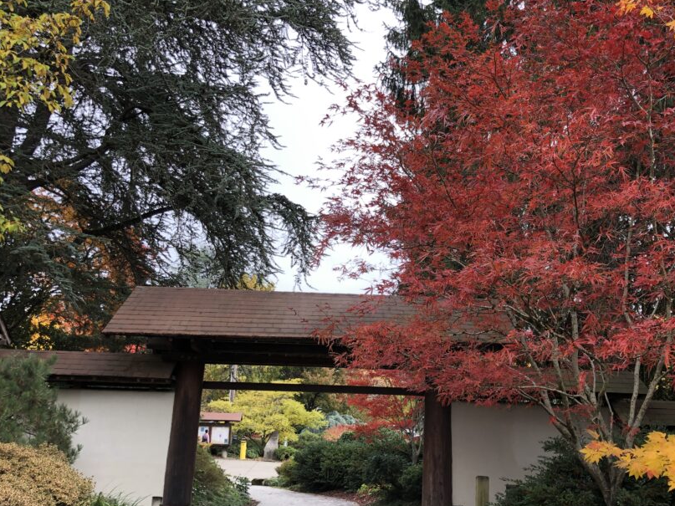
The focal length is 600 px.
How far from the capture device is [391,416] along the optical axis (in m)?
13.1

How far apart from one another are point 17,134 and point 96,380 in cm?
550

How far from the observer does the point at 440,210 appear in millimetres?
6038

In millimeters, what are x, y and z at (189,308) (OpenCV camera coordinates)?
(-2403, 906, 9835)

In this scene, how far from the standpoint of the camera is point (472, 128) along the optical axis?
5.79 metres

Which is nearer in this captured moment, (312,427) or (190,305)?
(190,305)

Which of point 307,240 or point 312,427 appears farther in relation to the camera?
point 312,427

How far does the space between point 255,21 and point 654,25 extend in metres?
7.45

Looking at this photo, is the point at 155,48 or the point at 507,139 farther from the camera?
the point at 155,48

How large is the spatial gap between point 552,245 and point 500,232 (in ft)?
2.04

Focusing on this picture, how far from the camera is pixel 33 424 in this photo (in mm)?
7409

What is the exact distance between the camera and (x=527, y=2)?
671cm

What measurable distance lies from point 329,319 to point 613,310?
142 inches

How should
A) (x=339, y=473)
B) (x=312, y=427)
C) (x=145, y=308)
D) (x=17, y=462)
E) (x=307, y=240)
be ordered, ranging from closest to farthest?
1. (x=17, y=462)
2. (x=145, y=308)
3. (x=307, y=240)
4. (x=339, y=473)
5. (x=312, y=427)

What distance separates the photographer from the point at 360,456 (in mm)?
16497

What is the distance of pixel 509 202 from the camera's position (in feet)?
17.7

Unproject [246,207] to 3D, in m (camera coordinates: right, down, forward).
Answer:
(-1.75, -0.88, 11.65)

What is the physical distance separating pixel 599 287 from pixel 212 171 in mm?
7961

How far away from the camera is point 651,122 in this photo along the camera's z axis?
5.78m

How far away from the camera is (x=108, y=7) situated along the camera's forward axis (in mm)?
7312

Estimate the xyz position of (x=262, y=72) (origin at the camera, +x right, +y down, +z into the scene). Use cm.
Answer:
(-152, -369, 1243)

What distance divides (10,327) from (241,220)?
18.2 ft

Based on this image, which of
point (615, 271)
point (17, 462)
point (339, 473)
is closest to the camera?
point (615, 271)
